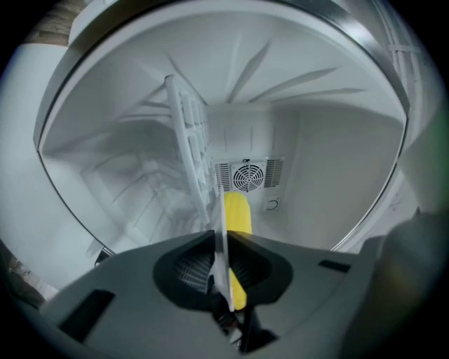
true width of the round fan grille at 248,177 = 3.0 inches
